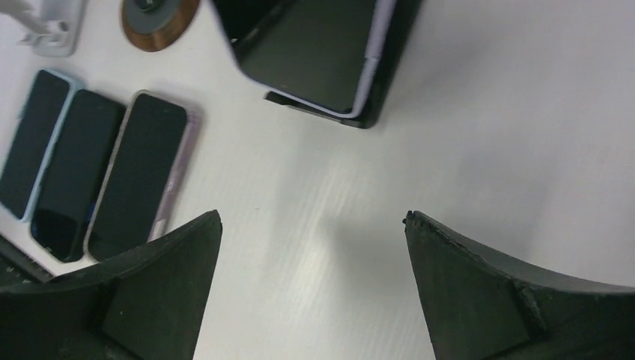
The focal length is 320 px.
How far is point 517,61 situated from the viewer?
16.8cm

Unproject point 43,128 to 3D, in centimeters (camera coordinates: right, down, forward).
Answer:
(-26.8, -5.2, 31.5)

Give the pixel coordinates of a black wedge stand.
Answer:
(385, 60)

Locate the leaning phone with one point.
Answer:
(314, 52)

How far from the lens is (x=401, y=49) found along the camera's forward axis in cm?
19.2

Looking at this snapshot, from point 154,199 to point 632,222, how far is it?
28.5cm

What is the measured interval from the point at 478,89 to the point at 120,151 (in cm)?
27.0

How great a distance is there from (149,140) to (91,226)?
9.6 cm

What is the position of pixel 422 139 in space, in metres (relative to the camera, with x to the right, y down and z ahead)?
(0.060, -0.024, 0.182)

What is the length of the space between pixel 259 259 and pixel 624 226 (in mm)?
192

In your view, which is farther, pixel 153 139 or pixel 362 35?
pixel 153 139

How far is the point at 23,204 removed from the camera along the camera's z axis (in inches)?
12.35

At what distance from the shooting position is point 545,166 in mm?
158

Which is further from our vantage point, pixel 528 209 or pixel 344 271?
pixel 344 271

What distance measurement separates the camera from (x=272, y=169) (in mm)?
219

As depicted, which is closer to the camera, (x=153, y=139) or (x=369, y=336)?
(x=369, y=336)

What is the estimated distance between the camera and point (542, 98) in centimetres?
16.1

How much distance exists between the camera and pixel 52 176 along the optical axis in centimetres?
30.0

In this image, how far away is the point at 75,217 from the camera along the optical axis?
0.28 meters
